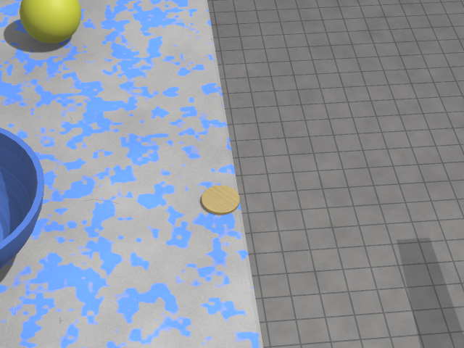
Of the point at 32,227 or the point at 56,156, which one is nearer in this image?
the point at 32,227

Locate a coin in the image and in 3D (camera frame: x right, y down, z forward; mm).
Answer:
(220, 199), at (-6, 13, 460)

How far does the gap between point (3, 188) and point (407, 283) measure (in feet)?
3.68

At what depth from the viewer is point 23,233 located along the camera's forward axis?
0.40 m

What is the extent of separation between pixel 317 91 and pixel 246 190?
12.19 inches

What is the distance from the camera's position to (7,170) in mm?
444

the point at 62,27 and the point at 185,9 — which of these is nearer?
the point at 62,27

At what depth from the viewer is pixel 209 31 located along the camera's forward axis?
0.56m

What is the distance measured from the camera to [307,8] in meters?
2.03

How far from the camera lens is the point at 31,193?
43.0cm

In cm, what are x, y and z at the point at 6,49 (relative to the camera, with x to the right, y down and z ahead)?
(-13.3, -7.3, 54.6)

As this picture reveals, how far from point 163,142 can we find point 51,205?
0.07 m

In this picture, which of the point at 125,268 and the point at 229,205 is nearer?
the point at 125,268

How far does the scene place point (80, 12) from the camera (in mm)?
541

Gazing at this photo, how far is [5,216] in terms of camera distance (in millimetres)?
442

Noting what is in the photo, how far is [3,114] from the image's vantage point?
1.657 feet

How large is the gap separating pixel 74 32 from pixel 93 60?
22 mm

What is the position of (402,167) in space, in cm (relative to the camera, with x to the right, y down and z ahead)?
(30.8, -1.1, 167.6)
